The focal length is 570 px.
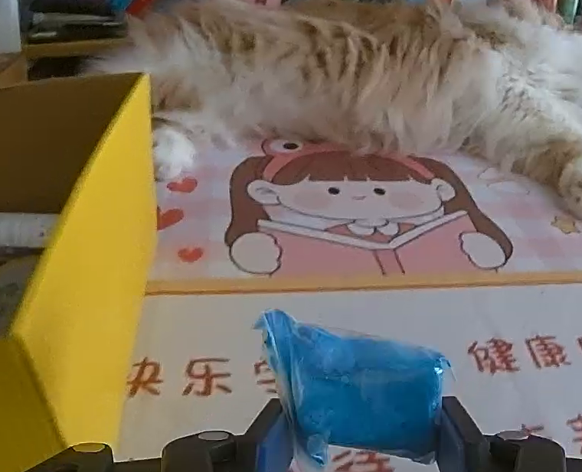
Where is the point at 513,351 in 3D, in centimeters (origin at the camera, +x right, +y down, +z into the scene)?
(12.8, 6.7, 31.0)

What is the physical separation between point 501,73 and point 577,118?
0.091m

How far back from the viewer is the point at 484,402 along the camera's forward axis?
0.912 ft

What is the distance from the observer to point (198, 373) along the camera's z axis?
28.8 centimetres

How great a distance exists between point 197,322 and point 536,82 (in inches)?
15.44

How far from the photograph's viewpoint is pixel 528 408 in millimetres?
275

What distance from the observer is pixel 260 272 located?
1.175 feet

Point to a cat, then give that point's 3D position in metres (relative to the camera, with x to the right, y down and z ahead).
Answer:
(381, 81), at (0.074, -0.132, 0.469)

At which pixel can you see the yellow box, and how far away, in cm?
[89,234], 21.5 cm

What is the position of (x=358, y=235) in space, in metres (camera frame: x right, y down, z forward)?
(0.047, -0.001, 0.400)

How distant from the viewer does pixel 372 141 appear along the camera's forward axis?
495 millimetres

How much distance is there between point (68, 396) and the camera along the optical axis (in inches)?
7.07

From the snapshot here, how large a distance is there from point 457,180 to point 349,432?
0.390 meters

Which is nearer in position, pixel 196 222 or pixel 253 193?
pixel 196 222

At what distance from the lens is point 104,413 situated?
22.8 centimetres

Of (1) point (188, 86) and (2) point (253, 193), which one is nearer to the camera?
(2) point (253, 193)

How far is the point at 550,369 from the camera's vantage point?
299mm

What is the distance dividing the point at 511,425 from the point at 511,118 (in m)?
0.317

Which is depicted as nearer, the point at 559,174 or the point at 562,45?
the point at 559,174
